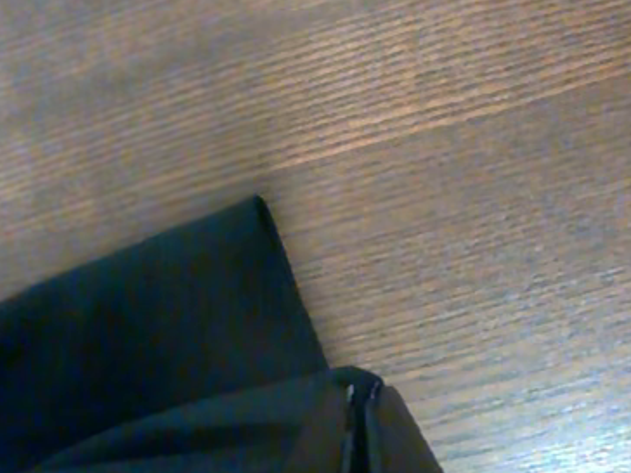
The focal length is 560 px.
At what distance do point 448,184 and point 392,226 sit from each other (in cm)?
2.3

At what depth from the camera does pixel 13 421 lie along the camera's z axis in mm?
199

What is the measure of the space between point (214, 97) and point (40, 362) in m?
0.11

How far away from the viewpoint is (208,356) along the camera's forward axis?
0.618 ft

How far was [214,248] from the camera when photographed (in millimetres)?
190

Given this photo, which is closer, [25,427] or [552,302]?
[552,302]

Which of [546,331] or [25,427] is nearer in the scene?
[546,331]

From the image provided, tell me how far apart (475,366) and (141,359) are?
0.357 feet

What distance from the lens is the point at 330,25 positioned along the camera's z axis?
0.19m

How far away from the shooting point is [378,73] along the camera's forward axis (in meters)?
0.18

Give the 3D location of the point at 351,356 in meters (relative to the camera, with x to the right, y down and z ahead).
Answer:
(0.012, 0.038, 0.183)

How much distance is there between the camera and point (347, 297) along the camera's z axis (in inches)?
7.23

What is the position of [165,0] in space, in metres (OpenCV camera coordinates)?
(-0.052, -0.082, 0.196)

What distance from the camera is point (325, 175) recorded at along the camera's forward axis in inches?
7.31

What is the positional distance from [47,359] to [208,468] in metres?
0.07

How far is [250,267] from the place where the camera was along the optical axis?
188 mm

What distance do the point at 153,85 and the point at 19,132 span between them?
5.0cm

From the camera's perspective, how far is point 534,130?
0.577 ft

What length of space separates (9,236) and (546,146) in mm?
184

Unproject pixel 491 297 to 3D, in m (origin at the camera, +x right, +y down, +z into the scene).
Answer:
(0.056, 0.019, 0.177)
